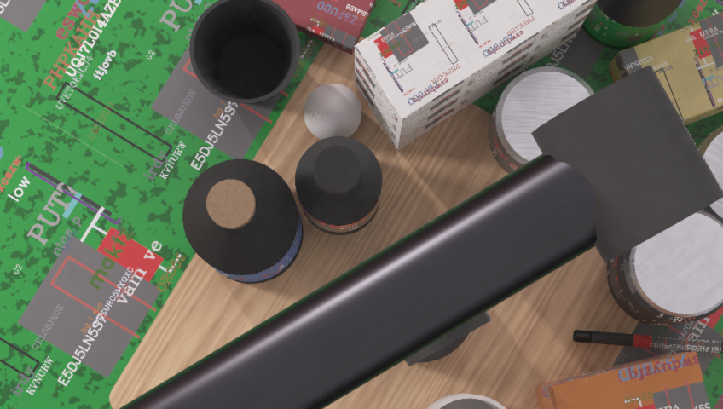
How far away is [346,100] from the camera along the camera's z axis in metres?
1.783

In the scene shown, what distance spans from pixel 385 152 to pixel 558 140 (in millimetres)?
725

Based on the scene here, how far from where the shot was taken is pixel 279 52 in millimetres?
1821

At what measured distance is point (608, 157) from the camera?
1087mm

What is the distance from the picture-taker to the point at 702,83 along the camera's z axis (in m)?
1.744

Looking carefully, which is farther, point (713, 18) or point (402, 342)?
point (713, 18)

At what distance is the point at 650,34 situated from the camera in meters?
1.778

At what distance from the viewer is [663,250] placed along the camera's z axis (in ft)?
5.479

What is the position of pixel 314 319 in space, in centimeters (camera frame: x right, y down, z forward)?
(-2.1, 5.2, 110.9)

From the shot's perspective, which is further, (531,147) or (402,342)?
(531,147)

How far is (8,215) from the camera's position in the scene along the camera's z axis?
5.957 ft

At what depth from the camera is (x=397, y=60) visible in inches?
63.25

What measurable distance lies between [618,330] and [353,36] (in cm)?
29.2

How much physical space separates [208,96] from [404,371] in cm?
25.0

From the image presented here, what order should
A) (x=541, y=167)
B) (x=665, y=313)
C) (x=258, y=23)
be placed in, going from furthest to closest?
(x=258, y=23) → (x=665, y=313) → (x=541, y=167)

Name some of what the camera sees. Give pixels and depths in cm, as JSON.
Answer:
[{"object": "jar", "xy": [672, 273], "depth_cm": 166.9}]

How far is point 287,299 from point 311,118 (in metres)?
0.137

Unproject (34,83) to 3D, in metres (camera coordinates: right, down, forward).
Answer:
(-0.243, -0.090, 1.823)
